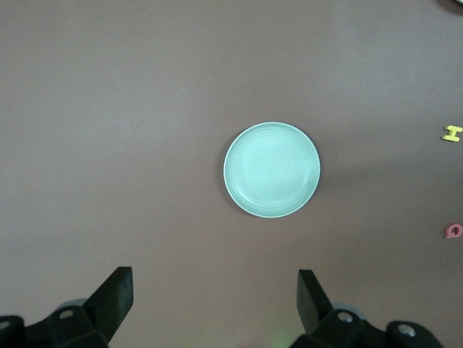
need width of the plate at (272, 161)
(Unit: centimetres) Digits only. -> 19.9
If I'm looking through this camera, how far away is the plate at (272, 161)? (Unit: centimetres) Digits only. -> 59.5
